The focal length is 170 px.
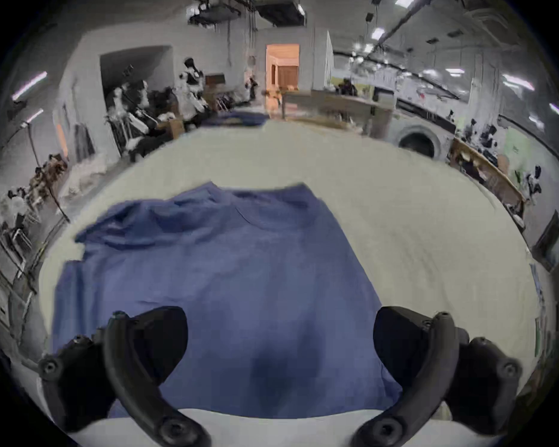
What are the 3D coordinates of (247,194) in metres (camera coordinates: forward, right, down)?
(0.274, -0.053, -0.047)

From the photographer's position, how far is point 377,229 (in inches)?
9.70

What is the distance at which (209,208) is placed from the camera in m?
0.232

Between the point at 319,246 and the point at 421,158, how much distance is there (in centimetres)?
80.1

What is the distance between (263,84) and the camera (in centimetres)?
464.6

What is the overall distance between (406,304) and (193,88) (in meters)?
3.832

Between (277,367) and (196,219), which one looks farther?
(196,219)

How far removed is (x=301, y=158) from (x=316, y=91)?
116.2 cm

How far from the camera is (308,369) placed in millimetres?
117

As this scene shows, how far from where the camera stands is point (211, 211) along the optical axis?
230mm

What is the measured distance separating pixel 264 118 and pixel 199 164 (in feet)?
1.758

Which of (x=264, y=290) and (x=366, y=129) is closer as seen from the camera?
(x=264, y=290)

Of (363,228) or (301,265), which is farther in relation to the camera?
(363,228)

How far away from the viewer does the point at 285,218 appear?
24.9 centimetres

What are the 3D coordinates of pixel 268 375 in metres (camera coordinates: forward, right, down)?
(0.113, -0.010, 0.137)

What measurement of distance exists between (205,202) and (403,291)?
30.6 cm

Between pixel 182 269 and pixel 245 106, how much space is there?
376.4cm

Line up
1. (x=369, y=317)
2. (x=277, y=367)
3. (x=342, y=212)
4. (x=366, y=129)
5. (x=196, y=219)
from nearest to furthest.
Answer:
(x=277, y=367)
(x=369, y=317)
(x=196, y=219)
(x=342, y=212)
(x=366, y=129)

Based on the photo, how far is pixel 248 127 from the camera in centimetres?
62.8

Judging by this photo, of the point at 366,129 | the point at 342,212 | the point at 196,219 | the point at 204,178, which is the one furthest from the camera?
the point at 366,129

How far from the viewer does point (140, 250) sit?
193 mm

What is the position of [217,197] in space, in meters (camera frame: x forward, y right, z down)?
(0.256, -0.098, -0.042)

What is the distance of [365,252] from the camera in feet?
0.703
